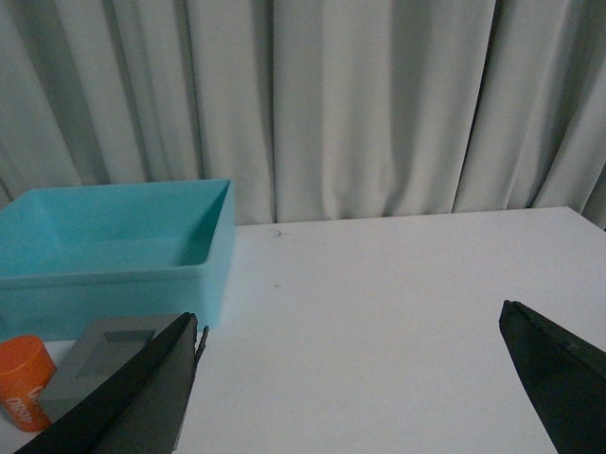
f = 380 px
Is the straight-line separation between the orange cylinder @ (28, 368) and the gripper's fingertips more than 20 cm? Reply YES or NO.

YES

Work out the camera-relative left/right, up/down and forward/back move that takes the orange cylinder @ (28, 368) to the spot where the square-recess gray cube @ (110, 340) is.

5 cm right, then 1 cm up, then 4 cm forward

